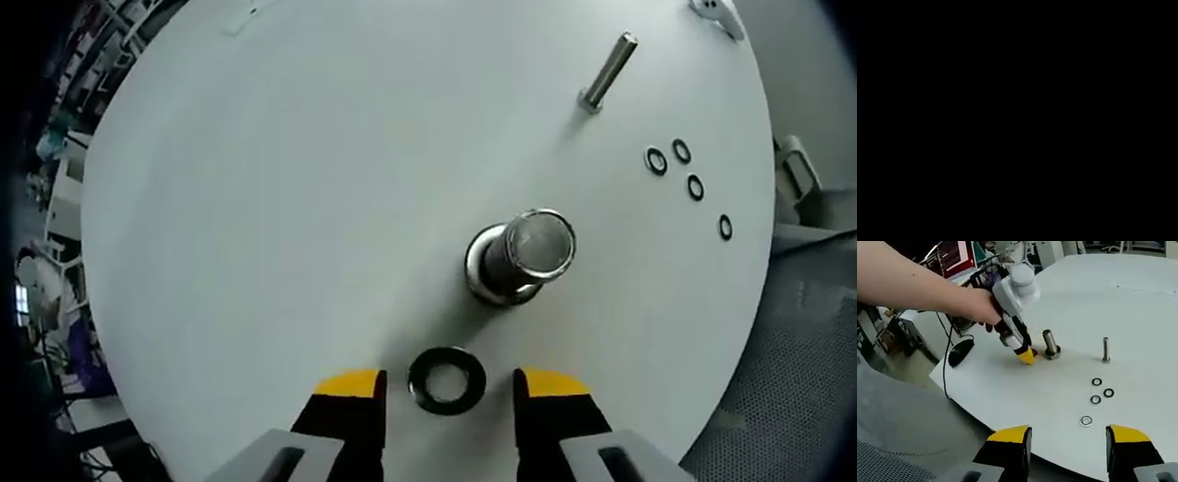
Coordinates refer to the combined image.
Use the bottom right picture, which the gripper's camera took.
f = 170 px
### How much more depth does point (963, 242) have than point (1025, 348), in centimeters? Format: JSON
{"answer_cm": 26.2}

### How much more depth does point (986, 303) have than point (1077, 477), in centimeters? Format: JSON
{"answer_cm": 8.4}

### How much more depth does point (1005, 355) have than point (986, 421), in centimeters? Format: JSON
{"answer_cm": 12.0}

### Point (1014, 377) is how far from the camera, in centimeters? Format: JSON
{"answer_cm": 37.8}

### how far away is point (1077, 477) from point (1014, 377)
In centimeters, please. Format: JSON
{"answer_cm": 24.5}

